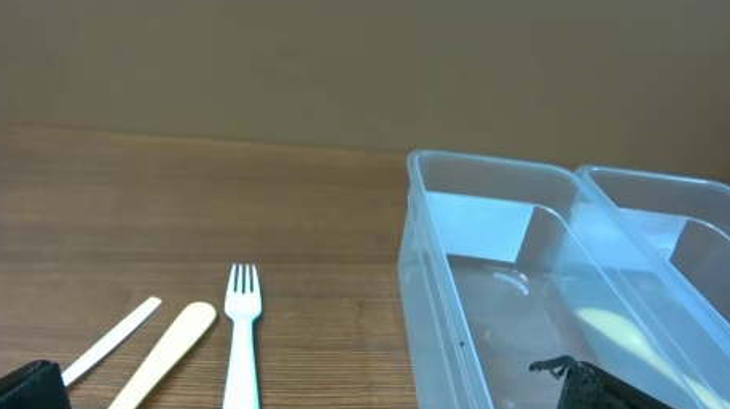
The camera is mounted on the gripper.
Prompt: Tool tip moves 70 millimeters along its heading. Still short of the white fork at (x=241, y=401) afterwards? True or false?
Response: True

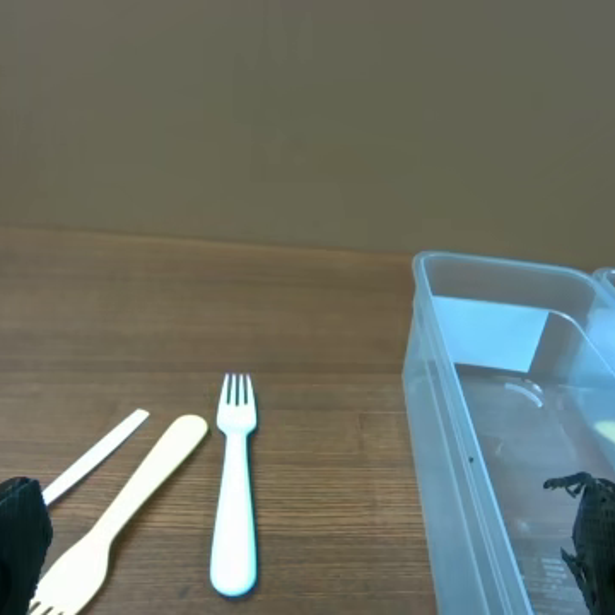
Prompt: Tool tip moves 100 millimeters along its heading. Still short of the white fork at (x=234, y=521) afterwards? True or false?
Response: True

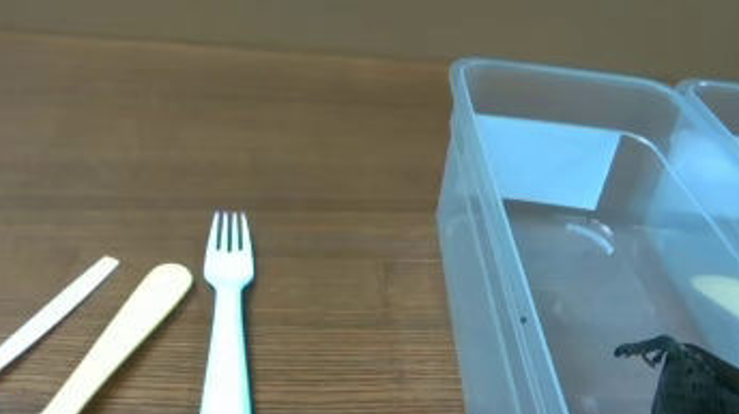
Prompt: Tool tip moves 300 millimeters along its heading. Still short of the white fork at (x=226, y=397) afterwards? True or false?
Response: False

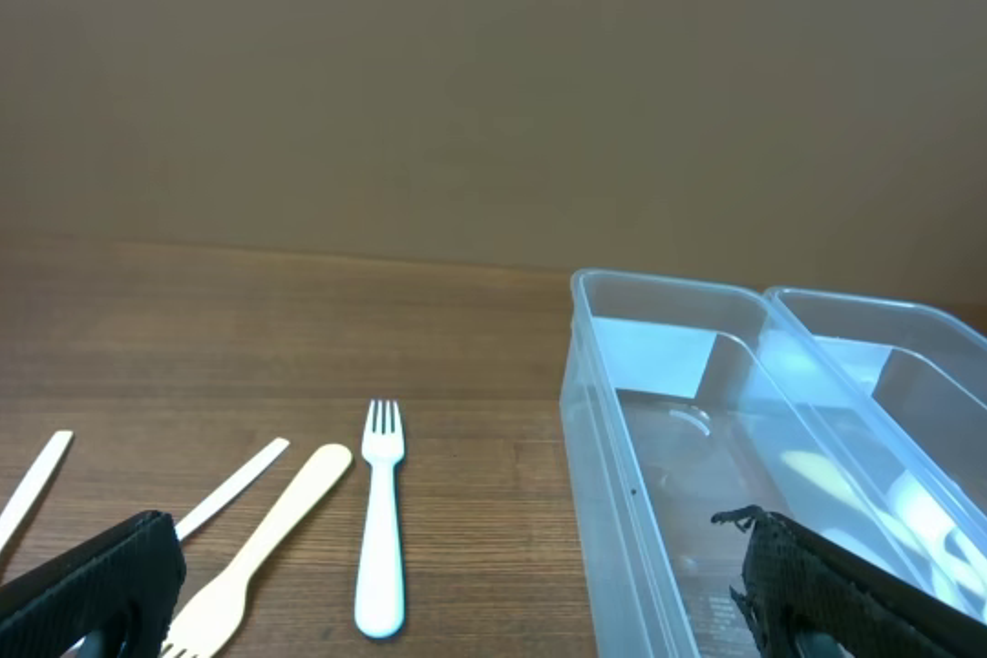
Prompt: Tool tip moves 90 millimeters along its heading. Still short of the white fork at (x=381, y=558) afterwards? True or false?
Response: True

